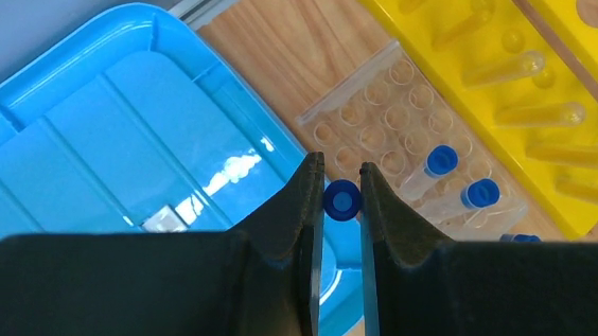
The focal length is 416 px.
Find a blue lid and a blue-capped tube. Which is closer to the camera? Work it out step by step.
Blue lid: pixel (160, 115), depth ≈ 24.8 cm
Blue-capped tube: pixel (341, 199), depth ≈ 12.6 cm
Comparison: 12.6 < 24.8
Answer: blue-capped tube
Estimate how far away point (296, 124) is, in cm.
26.7
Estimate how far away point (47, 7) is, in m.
0.214
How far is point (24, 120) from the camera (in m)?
0.242
